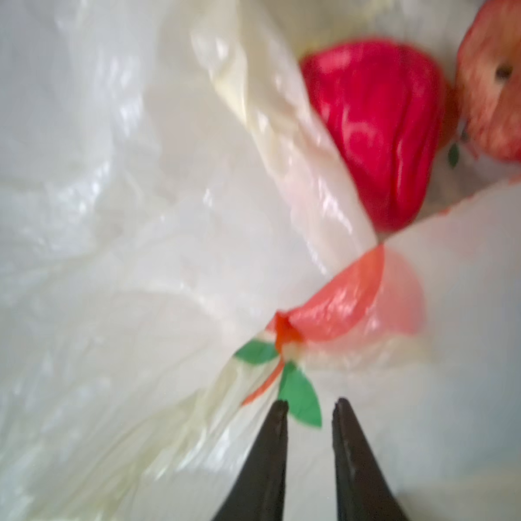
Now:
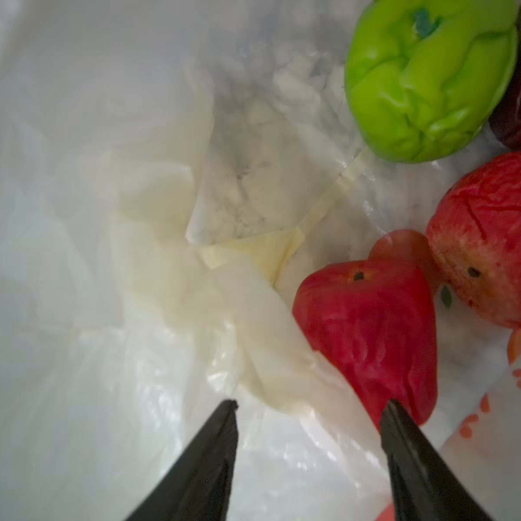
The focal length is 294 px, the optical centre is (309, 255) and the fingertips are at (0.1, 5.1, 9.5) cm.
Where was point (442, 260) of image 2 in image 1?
[466, 81]
